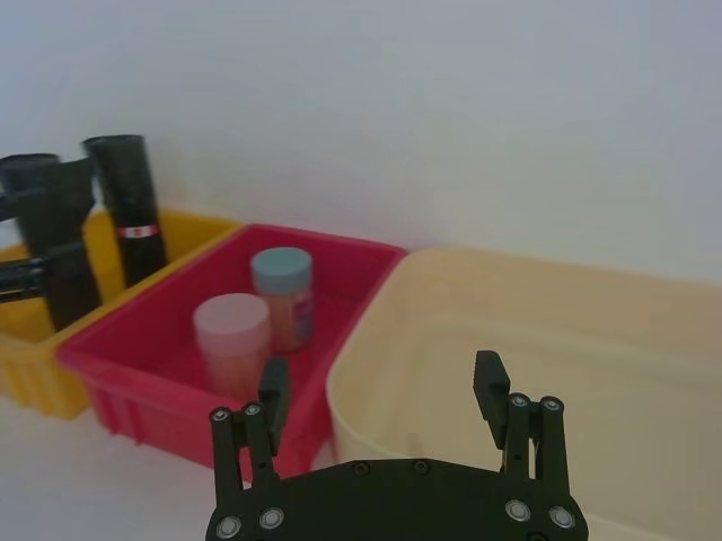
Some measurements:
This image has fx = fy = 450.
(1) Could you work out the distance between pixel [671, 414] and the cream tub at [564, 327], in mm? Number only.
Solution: 101
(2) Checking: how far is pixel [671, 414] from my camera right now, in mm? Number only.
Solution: 328
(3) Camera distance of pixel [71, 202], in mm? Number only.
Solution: 335
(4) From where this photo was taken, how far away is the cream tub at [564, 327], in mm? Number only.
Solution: 395
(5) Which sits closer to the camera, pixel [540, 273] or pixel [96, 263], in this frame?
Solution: pixel [540, 273]
